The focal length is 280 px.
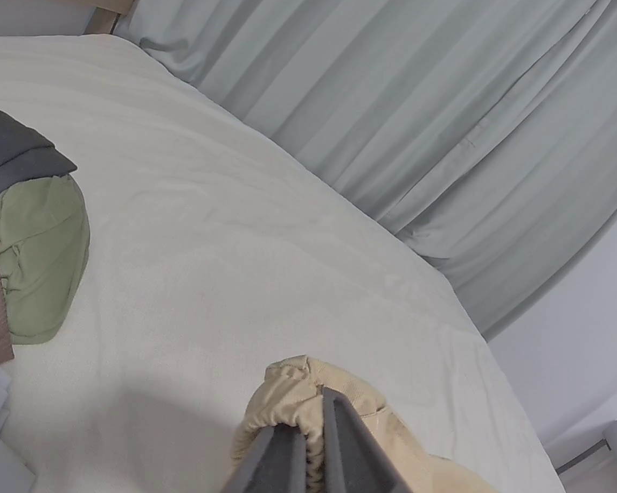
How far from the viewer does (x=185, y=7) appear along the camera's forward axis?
2.391 ft

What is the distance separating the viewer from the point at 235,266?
0.36 meters

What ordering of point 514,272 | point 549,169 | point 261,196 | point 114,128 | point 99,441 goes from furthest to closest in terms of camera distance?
point 514,272 → point 549,169 → point 261,196 → point 114,128 → point 99,441

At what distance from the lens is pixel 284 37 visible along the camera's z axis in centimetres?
86.9

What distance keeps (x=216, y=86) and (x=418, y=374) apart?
1107 millimetres

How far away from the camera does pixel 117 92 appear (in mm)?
462

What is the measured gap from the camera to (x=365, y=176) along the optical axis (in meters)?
1.21

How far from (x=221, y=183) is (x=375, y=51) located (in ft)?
2.76

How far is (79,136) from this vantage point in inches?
12.03

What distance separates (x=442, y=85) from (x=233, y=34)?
32.71 inches

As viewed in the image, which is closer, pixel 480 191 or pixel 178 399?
pixel 178 399

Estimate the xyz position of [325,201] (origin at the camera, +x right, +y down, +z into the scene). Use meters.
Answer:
(0.054, -0.147, 0.906)

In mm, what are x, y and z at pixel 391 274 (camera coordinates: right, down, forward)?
(246, 84, 810)

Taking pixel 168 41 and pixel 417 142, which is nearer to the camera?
pixel 168 41

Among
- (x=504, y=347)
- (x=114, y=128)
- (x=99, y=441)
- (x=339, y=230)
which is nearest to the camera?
(x=99, y=441)

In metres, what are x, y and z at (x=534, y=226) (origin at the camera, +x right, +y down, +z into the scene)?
(1.300, -0.119, 1.340)

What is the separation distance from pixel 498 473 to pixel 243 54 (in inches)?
54.37

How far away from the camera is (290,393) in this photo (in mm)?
77

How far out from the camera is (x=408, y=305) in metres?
0.70

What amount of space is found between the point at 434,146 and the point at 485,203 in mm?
415

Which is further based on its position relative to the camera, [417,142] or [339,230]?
[417,142]

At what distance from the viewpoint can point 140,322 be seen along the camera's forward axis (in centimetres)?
21.5

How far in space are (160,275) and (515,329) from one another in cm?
219.2
